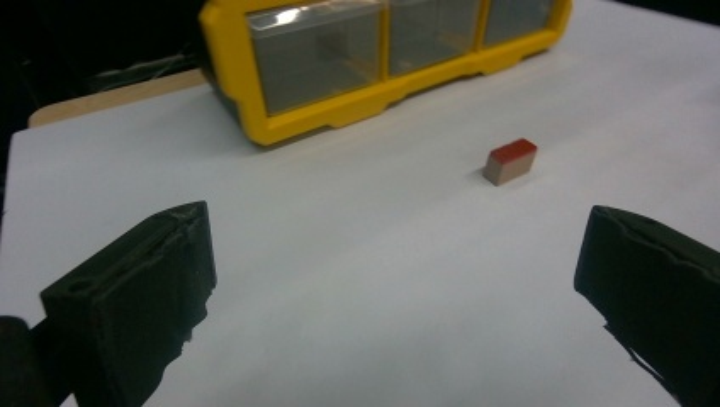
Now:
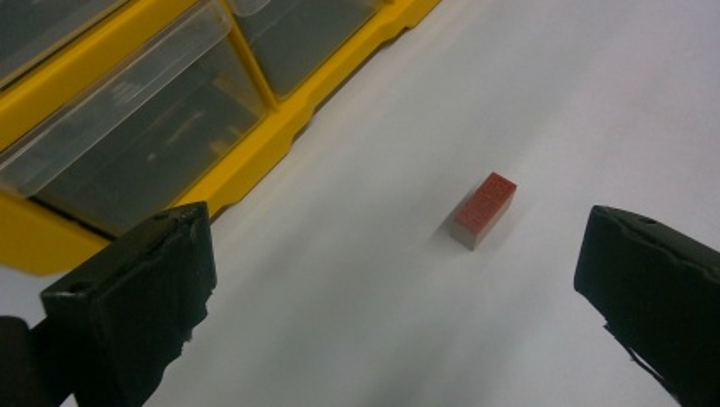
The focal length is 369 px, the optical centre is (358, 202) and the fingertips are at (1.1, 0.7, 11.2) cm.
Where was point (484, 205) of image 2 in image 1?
[513, 150]
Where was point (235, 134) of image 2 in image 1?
[349, 85]
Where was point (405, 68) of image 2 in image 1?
[473, 93]
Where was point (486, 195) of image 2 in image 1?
[515, 146]
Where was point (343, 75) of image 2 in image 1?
[432, 82]
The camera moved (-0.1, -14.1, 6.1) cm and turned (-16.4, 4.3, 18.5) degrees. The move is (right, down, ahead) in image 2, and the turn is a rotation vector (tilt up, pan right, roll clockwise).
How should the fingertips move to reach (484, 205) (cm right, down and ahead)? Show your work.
Same point in image 1: (513, 150)
Lens distortion: small
Without the rotation = (513, 150) rotated by (16.4, -4.3, -18.5) degrees = (452, -8)
Disparity in y = -8 - 205 = -213 px
Pixels from centre = -8 - 202 = -210 px
Depth = (focal length * move down - pixels from centre * move ahead) / disparity = (369 * (-14.1) - (-210) * 6.1) / (-213) = (-5202.9 - (-1281)) / (-213) = -3921.9 / (-213) = 18.4 cm
Right of the camera = (x - centre x) * depth / focal length = (484 - 358) * 18.4 / 369 = 6.3 cm
Down from the camera = (y - centre y) * depth / focal length = (205 - 202) * 18.4 / 369 = 0.1 cm
Offset = (right, down, depth) - fingertips = (6.3, 0.1, 18.4) - (1.1, 0.7, 11.2) = (5.2, -0.6, 7.2) cm
Between the fingers? no
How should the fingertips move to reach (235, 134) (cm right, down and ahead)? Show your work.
Same point in image 1: (349, 85)
Lens distortion: small
Without the rotation = (349, 85) rotated by (16.4, -4.3, -18.5) degrees = (257, -31)
Disparity in y = -31 - 134 = -165 px
Pixels from centre = -31 - 202 = -233 px
Depth = (focal length * move down - pixels from centre * move ahead) / disparity = (369 * (-14.1) - (-233) * 6.1) / (-165) = (-5202.9 - (-1421.3)) / (-165) = -3781.6 / (-165) = 22.9 cm
Right of the camera = (x - centre x) * depth / focal length = (235 - 358) * 22.9 / 369 = -7.6 cm
Down from the camera = (y - centre y) * depth / focal length = (134 - 202) * 22.9 / 369 = -4.2 cm
Offset = (right, down, depth) - fingertips = (-7.6, -4.2, 22.9) - (1.1, 0.7, 11.2) = (-8.7, -4.9, 11.7) cm
Between the fingers? no
